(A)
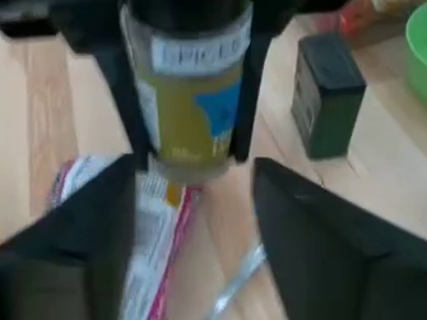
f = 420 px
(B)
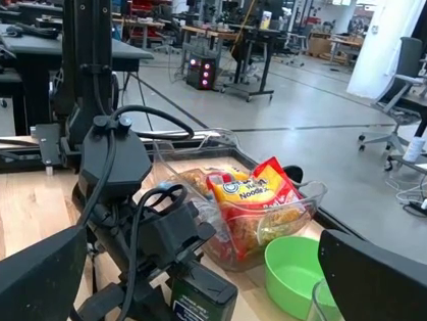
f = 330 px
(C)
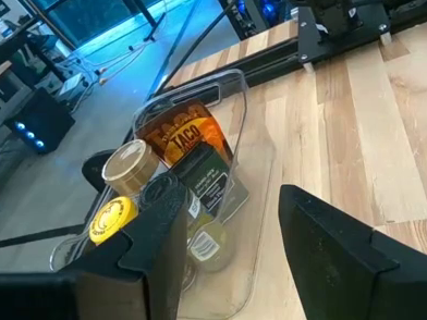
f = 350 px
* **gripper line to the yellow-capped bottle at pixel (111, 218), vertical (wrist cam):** Down: 11.5cm
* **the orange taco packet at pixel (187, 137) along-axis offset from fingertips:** 29.1cm
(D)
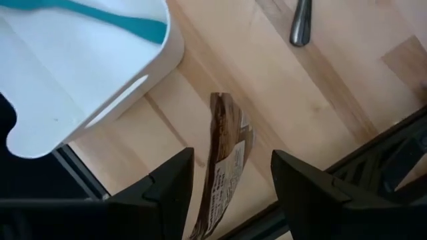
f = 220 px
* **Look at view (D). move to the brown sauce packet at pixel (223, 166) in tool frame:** Left: 0.5cm, down: 0.8cm, forward: 0.5cm
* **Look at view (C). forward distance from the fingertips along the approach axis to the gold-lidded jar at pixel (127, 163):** 24.1cm
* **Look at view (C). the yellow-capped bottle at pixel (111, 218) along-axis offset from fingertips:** 17.2cm
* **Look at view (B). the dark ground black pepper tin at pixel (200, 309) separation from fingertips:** 22.1cm
